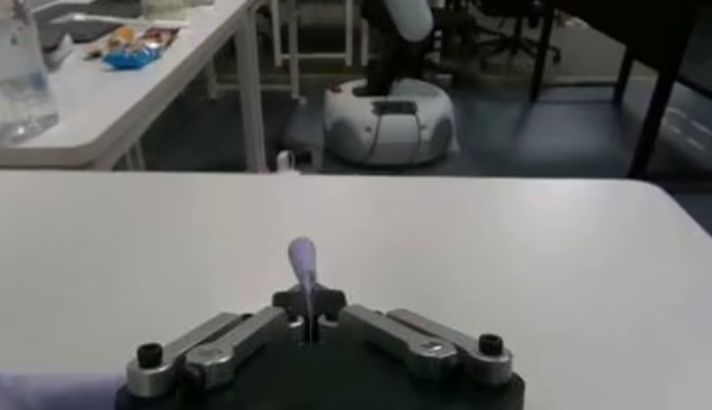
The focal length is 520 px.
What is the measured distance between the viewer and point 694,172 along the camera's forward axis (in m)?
2.214

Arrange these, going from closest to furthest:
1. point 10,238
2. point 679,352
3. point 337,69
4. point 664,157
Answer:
point 679,352
point 10,238
point 664,157
point 337,69

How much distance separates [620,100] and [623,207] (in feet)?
9.747

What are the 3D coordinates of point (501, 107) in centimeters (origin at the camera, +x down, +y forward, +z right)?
(-56.1, 305.2, 83.1)

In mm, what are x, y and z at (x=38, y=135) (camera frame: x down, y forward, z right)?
(-85, 600, -386)

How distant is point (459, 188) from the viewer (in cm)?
50.1

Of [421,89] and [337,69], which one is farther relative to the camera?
[337,69]

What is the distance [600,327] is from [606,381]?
0.046 meters

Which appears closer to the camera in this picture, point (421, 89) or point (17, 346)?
point (17, 346)

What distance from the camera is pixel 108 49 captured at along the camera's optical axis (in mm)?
911

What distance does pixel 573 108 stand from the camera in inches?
118.08

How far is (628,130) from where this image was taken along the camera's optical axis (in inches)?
106.68

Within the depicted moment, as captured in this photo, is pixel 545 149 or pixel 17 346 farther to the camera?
pixel 545 149

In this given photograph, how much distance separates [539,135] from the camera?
8.780ft

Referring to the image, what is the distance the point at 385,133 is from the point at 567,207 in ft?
5.696

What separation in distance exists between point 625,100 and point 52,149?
3183 millimetres

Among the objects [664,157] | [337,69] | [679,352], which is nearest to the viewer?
[679,352]

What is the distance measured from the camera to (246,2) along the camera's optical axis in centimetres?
144.1

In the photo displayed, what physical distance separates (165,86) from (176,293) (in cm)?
55.6

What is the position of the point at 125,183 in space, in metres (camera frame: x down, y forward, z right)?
(-0.021, 0.501, -0.231)

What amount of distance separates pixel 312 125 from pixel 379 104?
51.3cm

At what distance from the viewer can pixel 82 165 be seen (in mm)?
598

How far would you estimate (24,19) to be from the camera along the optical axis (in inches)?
21.97
